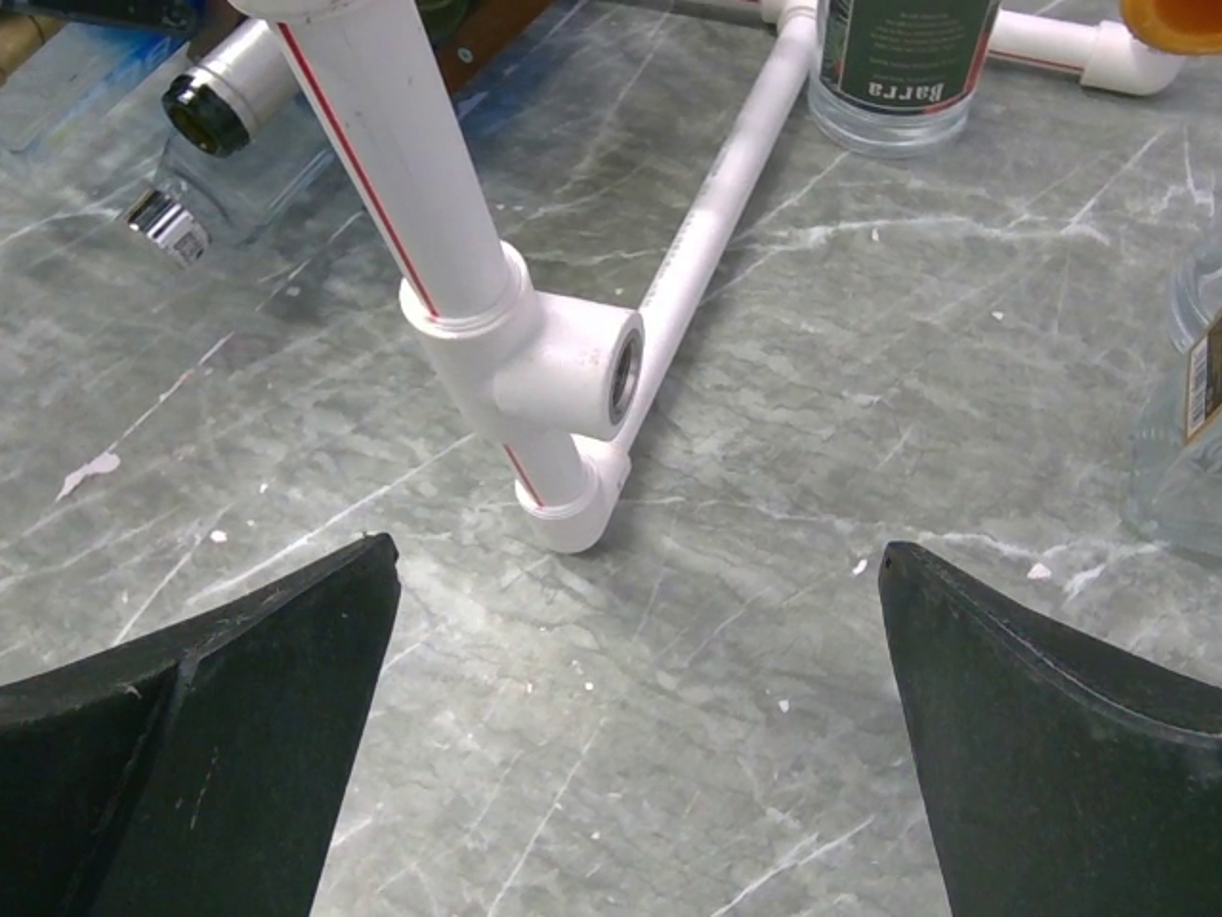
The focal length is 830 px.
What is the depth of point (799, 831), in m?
0.308
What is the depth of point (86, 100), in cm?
45.0
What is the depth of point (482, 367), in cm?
22.0
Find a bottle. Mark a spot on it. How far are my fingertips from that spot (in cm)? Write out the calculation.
Where the fingertips would meet: at (634, 559), depth: about 14.9 cm
Bottle: at (902, 46), depth: about 40.3 cm
Forward = object depth - fingertip depth = 40.3 - 14.9 = 25.4 cm
Right of the fingertips: about 12.1 cm
Down from the fingertips: about -21.8 cm
Total distance = sqrt(forward^2 + right^2 + down^2) = sqrt(25.4^2 + 12.1^2 + (-21.8)^2) = 35.6 cm
